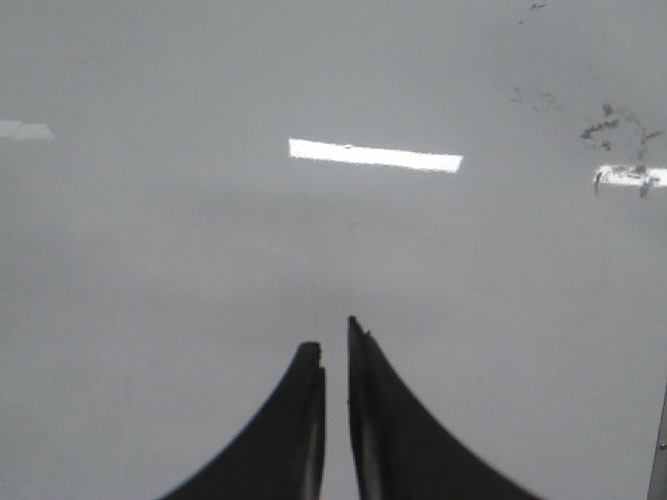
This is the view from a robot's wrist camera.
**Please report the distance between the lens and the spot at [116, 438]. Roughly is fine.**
From the look of it, the spot at [116, 438] is 36 centimetres from the camera.

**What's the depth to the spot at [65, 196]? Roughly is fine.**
The spot at [65, 196] has a depth from the camera of 34 centimetres.

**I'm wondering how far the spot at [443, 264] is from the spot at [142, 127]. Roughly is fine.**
The real-world distance between the spot at [142, 127] and the spot at [443, 264] is approximately 22 centimetres.

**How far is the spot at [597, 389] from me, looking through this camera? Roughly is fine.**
The depth at the spot at [597, 389] is 34 centimetres.

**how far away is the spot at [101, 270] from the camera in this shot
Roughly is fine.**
The spot at [101, 270] sits 34 centimetres from the camera.

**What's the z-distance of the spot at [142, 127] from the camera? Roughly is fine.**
From where the picture was taken, the spot at [142, 127] is about 33 centimetres away.

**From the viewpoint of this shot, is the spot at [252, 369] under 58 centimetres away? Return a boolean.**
True

